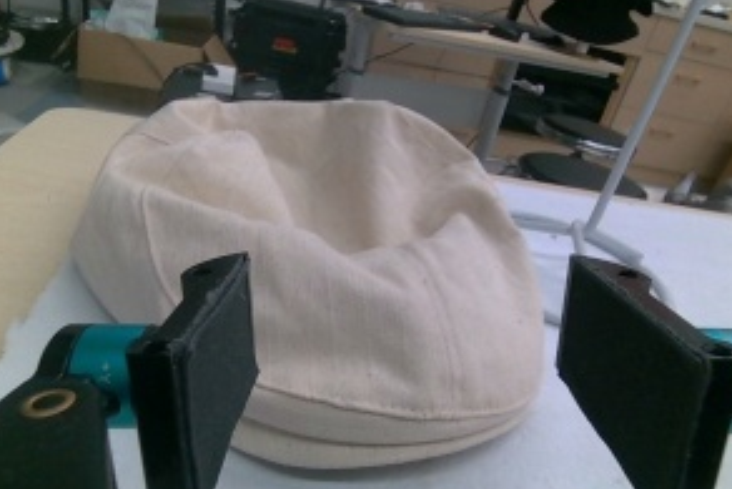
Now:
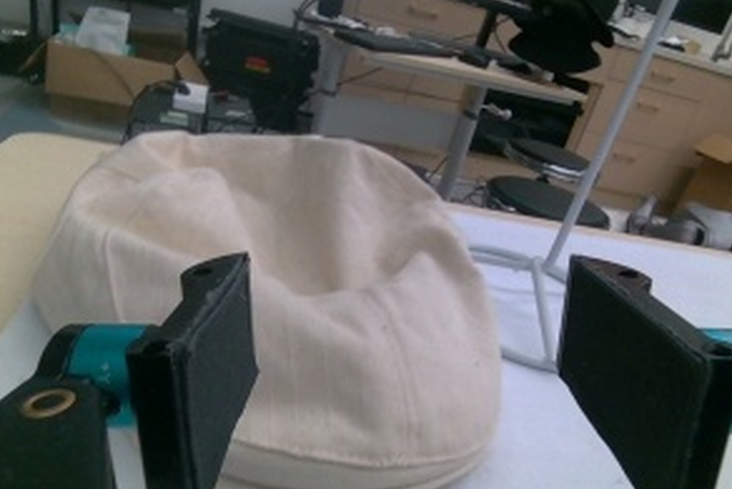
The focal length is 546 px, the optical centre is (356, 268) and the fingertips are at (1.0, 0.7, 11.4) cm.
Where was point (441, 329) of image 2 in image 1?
[482, 286]
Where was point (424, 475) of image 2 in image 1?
[469, 428]
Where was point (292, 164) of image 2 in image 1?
[324, 129]
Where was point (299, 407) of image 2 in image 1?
[340, 358]
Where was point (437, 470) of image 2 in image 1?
[481, 424]
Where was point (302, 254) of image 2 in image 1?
[335, 218]
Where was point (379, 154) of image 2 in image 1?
[415, 115]
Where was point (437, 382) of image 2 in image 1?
[480, 336]
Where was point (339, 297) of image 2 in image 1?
[377, 253]
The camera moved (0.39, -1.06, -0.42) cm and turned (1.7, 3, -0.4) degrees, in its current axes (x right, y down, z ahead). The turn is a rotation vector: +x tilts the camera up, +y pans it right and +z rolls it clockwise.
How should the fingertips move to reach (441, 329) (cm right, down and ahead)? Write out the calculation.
Match in image 1: (482, 286)
Lens distortion: small
Corrected for the turn = (482, 286) rotated by (-1.7, -3, 0.4) degrees = (452, 303)
Disparity in y = 303 - 329 = -26 px
Pixels from centre = 303 - 268 = 35 px
Depth = (focal length · move down - pixels from centre · move ahead) / disparity = (546 · (-1.06) - 35 · (-0.42)) / (-26) = (-578.76 - (-14.7)) / (-26) = -564.06 / (-26) = 21.7 cm
Right of the camera = (x - centre x) · depth / focal length = (441 - 356) · 21.7 / 546 = 3.4 cm
Down from the camera = (y - centre y) · depth / focal length = (329 - 268) · 21.7 / 546 = 2.4 cm
Offset = (right, down, depth) - fingertips = (3.4, 2.4, 21.7) - (1.0, 0.7, 11.4) = (2.4, 1.7, 10.3) cm
Would the fingertips close on that exact spot? no
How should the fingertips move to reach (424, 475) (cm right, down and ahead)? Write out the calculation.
Match in image 1: (469, 428)
Lens distortion: small
Corrected for the turn = (469, 428) rotated by (-1.7, -3, 0.4) degrees = (439, 445)
Disparity in y = 445 - 475 = -30 px
Pixels from centre = 445 - 268 = 177 px
Depth = (focal length · move down - pixels from centre · move ahead) / disparity = (546 · (-1.06) - 177 · (-0.42)) / (-30) = (-578.76 - (-74.34)) / (-30) = -504.42 / (-30) = 16.8 cm
Right of the camera = (x - centre x) · depth / focal length = (424 - 356) · 16.8 / 546 = 2.1 cm
Down from the camera = (y - centre y) · depth / focal length = (475 - 268) · 16.8 / 546 = 6.4 cm
Offset = (right, down, depth) - fingertips = (2.1, 6.4, 16.8) - (1.0, 0.7, 11.4) = (1.1, 5.7, 5.4) cm
Would the fingertips close on that exact spot? no
